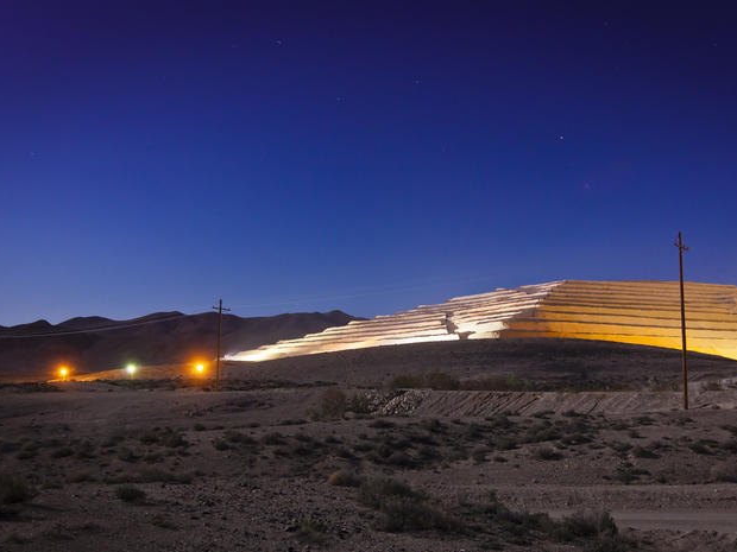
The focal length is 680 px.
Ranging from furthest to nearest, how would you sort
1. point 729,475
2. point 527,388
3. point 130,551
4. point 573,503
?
point 527,388 > point 729,475 > point 573,503 > point 130,551

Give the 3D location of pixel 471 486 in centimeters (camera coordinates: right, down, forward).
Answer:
(284, 582, 1880)

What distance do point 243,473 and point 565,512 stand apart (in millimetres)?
11112

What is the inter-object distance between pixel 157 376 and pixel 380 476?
206 feet

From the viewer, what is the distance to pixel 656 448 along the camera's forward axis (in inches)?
877

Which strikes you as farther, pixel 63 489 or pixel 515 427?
pixel 515 427

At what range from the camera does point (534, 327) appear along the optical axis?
7407cm

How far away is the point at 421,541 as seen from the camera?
35.0ft

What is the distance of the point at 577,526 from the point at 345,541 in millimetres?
4088

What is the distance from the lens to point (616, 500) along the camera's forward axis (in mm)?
15965

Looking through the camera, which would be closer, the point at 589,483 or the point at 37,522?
the point at 37,522

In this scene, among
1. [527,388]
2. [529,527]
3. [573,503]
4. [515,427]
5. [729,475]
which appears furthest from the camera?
[527,388]

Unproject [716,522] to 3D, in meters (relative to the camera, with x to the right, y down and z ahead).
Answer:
(6.87, 4.89, 13.27)

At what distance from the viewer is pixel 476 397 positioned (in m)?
39.6

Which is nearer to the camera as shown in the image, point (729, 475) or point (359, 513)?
point (359, 513)

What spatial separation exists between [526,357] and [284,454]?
138 feet

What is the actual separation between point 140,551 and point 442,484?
11.1 m

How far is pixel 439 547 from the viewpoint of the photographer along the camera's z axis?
34.1 feet

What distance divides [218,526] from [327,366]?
57850 millimetres

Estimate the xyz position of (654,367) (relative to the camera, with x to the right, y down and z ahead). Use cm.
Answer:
(2392, 768, 5641)

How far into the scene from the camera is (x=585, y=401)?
1442 inches

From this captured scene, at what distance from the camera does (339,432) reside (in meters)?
26.8

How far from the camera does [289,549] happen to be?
9.94 metres
